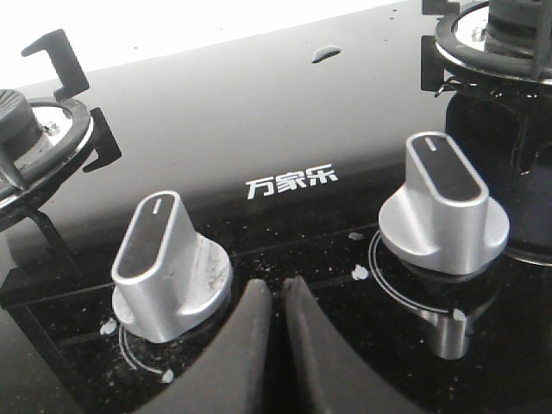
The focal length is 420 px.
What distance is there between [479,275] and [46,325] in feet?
0.570

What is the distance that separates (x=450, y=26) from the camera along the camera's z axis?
34.1cm

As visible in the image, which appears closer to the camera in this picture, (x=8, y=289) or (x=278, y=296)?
(x=278, y=296)

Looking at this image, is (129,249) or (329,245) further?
(329,245)

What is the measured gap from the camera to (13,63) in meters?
0.510

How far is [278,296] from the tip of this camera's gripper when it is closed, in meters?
0.052

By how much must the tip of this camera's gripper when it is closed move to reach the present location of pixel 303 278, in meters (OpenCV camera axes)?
(0.011, 0.003, 0.055)

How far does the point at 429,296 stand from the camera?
0.154m

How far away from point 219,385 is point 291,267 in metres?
0.112

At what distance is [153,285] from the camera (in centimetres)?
12.9

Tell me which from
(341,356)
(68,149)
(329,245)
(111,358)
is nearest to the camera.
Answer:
(341,356)

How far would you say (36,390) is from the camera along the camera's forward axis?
0.508 ft

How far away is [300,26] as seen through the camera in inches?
17.98

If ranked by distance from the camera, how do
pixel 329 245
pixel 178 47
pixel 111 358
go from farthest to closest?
pixel 178 47 > pixel 329 245 > pixel 111 358

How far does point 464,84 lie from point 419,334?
0.194 metres

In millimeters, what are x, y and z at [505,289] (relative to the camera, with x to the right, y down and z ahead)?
(80, 35, 150)

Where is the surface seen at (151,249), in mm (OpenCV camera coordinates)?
(-40, 19, 136)

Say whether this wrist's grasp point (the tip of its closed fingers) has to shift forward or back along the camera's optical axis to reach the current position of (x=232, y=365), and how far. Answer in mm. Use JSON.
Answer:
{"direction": "back", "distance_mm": 43}

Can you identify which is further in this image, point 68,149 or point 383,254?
point 68,149

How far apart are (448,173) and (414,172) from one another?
0.013 meters

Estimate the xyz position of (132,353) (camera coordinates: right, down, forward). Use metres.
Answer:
(-0.054, 0.061, 0.159)

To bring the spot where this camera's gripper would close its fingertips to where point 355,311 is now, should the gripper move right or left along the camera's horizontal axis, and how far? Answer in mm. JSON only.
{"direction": "right", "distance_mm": 29}

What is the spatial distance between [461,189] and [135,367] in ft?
0.416

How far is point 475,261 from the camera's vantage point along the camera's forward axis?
0.450ft

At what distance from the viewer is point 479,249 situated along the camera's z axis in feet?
0.444

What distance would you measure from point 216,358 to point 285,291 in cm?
3.2

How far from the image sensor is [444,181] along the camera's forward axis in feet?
0.446
